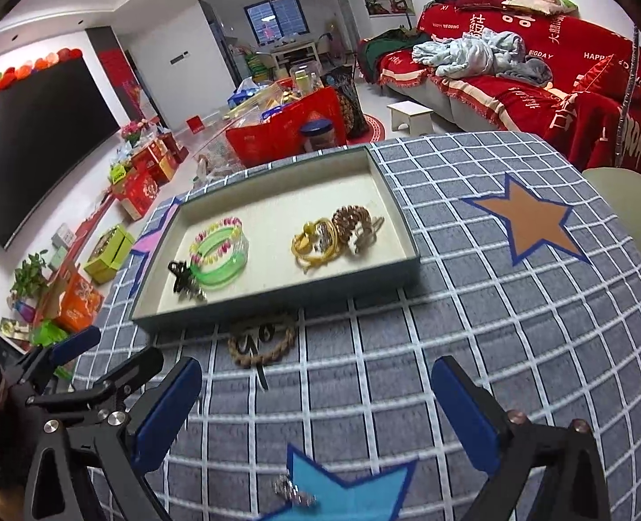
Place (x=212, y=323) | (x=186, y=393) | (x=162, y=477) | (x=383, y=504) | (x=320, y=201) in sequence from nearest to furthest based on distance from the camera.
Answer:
(x=186, y=393) → (x=383, y=504) → (x=162, y=477) → (x=212, y=323) → (x=320, y=201)

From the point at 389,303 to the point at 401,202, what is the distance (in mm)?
136

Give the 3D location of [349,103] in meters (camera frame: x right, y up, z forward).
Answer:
(0.102, 0.543, 0.832)

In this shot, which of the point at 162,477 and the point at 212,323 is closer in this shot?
the point at 162,477

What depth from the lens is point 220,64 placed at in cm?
345.4

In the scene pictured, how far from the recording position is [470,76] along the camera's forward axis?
985 millimetres

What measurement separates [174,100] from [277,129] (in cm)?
438.7

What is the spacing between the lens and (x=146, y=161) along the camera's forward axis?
2.047 meters

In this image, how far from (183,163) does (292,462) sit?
9.812ft

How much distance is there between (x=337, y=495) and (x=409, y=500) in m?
0.047

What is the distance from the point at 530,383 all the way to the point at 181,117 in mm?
5094

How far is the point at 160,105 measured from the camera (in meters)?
3.508

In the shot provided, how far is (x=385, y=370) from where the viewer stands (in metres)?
0.181

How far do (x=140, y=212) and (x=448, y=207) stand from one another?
228.8 cm

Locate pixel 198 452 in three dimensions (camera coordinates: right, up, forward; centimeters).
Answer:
(-9.8, -15.1, 16.3)

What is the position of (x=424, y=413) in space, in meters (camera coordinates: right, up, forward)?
(0.070, -0.100, 0.152)

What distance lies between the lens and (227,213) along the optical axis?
37.8cm

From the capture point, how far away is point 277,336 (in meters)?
0.223

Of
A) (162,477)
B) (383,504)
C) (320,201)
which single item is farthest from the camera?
(320,201)

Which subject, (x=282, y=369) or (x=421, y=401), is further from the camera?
(x=282, y=369)

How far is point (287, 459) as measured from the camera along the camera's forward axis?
0.151m

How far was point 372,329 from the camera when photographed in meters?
0.206

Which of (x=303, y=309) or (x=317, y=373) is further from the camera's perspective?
(x=303, y=309)
